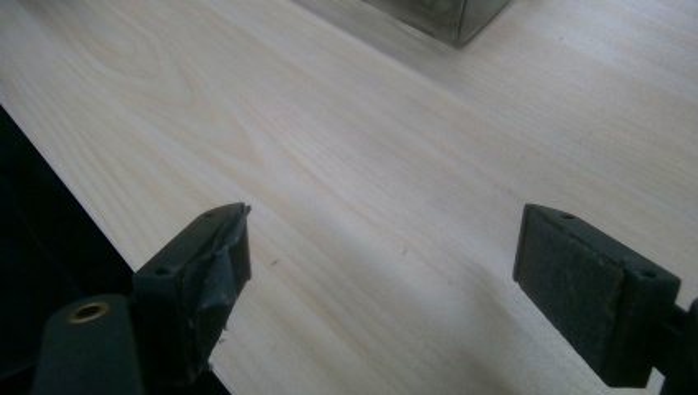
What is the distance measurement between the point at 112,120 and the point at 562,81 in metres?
0.20

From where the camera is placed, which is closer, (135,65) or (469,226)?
(469,226)

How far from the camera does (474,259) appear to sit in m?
0.12

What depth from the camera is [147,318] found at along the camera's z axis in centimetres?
6.2

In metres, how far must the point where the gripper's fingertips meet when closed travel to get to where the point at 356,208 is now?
0.02

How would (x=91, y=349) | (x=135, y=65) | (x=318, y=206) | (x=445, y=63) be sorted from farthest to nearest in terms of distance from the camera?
(x=135, y=65)
(x=445, y=63)
(x=318, y=206)
(x=91, y=349)

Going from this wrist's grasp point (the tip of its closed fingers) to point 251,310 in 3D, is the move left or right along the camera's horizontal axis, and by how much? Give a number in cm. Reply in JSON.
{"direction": "left", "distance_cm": 4.2}

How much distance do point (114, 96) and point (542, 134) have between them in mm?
194

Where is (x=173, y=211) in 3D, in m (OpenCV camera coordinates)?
(-0.070, 0.006, 0.142)

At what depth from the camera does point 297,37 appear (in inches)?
6.92

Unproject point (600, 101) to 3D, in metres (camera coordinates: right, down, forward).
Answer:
(0.101, -0.038, 0.142)

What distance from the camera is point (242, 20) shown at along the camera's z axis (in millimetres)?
185

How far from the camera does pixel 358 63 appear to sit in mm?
164

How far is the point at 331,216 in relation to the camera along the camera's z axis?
0.13m

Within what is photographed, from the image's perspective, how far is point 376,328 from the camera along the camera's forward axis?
0.12 meters

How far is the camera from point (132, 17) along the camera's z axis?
197 mm

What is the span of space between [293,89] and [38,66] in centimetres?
14.3

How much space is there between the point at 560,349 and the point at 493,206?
4.9 cm

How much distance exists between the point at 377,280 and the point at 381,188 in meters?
0.04

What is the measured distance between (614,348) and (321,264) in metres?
0.09

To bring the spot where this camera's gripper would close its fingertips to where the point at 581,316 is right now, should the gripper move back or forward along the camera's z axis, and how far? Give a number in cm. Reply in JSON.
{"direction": "back", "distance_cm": 4.0}

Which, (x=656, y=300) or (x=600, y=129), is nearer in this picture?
(x=656, y=300)

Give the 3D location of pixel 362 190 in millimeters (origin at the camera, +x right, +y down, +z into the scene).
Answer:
(6, -3, 137)

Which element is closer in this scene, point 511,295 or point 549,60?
point 511,295

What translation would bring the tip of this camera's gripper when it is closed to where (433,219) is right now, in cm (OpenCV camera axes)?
(2.2, 0.2, 1.7)

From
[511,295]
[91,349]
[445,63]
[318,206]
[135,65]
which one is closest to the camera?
[91,349]

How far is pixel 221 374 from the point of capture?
0.11 meters
